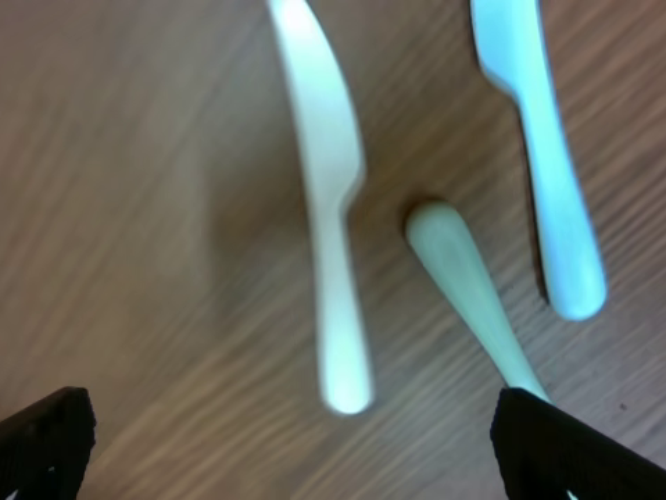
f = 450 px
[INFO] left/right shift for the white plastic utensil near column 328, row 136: Right 1.6 centimeters.
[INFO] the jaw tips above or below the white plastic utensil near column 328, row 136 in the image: Below.
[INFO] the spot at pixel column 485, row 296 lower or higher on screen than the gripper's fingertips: Higher.
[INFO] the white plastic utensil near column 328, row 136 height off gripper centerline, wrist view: Up 3.7 centimeters.
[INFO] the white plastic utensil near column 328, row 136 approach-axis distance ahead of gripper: 11.0 centimeters.
